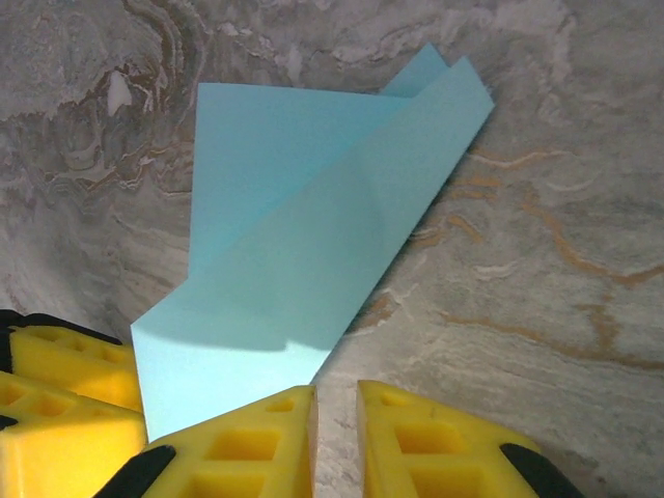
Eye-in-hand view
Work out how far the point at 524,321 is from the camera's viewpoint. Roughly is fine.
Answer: 0.08 m
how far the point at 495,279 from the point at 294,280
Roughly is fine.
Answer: 0.05 m
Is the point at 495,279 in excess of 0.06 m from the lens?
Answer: yes
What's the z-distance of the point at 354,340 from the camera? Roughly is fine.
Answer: 0.11 m
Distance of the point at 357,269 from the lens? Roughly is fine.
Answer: 0.10 m
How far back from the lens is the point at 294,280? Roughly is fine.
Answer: 0.10 m
